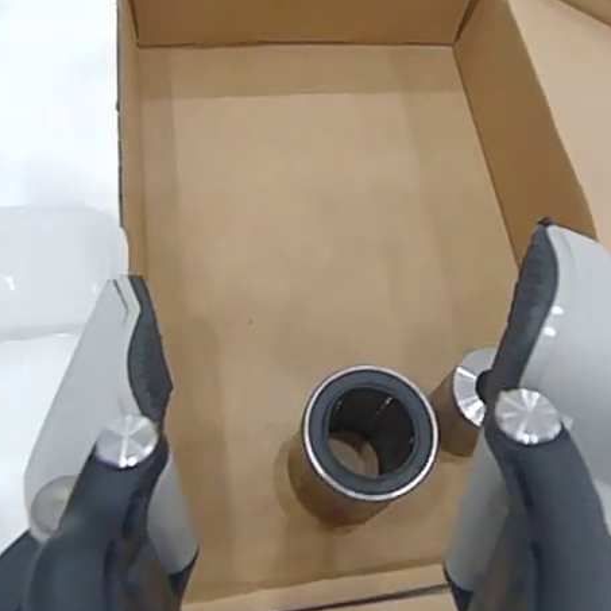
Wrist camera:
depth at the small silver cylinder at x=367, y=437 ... 28.3 centimetres
